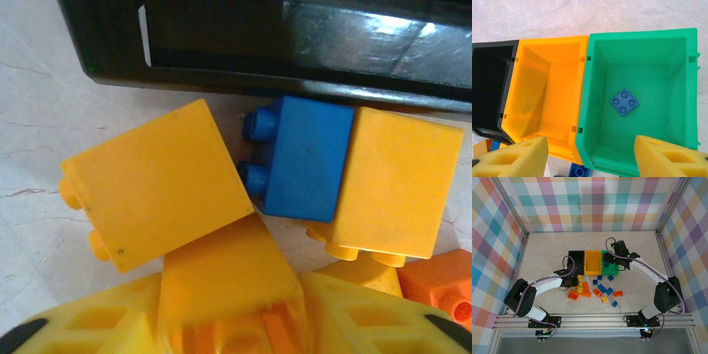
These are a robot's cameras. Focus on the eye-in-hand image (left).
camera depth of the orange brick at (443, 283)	10.2 centimeters
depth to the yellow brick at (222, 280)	7.0 centimeters
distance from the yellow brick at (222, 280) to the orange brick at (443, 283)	8.4 centimeters
